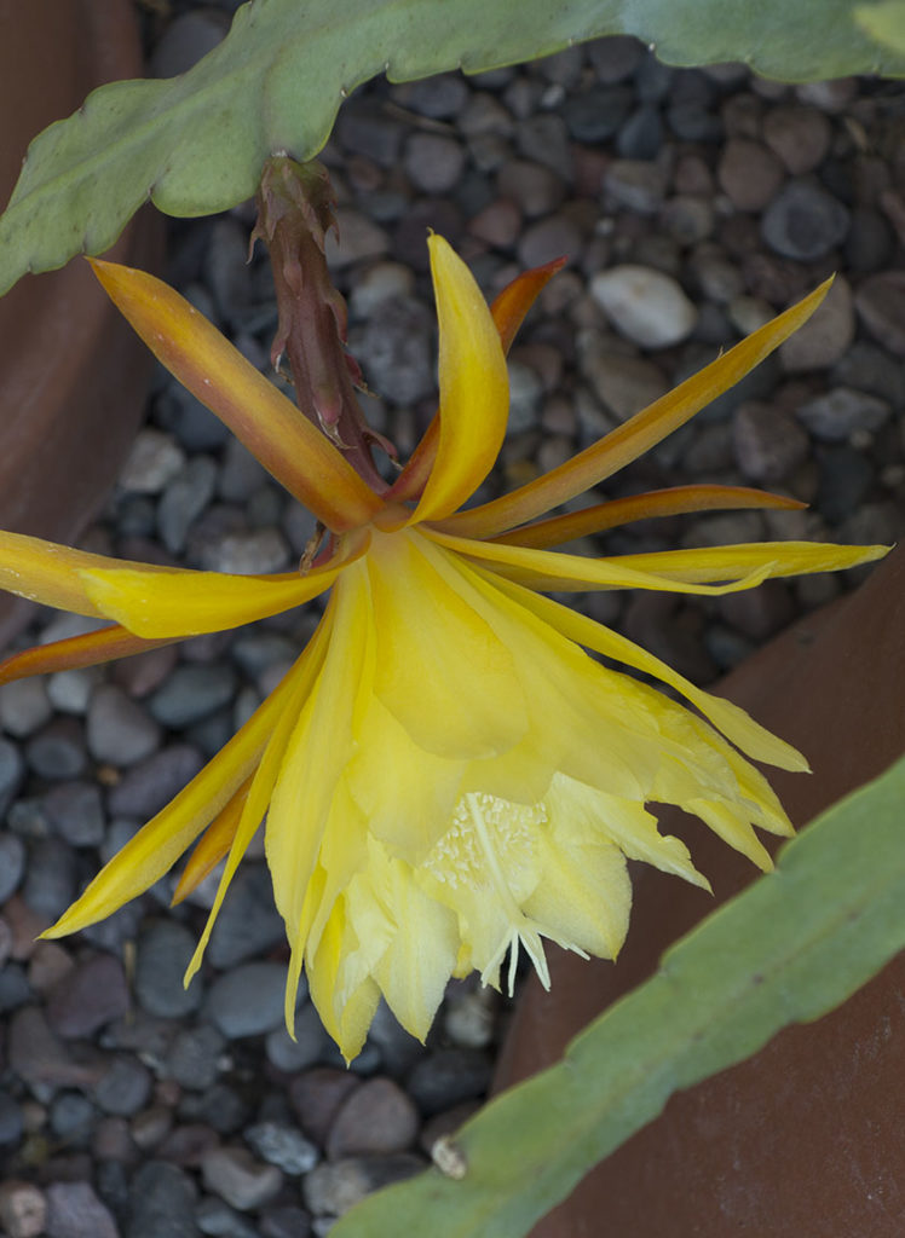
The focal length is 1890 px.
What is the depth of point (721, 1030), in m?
0.286
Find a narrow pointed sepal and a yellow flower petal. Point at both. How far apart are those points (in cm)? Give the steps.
Narrow pointed sepal: pixel (241, 398), depth ≈ 34.6 cm
Yellow flower petal: pixel (320, 755), depth ≈ 33.6 cm
Difference in the image plane ≈ 6.6 cm
Depth difference = 34.6 - 33.6 = 1.0 cm
Straight-line distance = sqrt(difference in the image plane^2 + depth difference^2) = sqrt(6.6^2 + 1.0^2) = 6.7 cm
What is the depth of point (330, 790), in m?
0.331
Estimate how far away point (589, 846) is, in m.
0.389
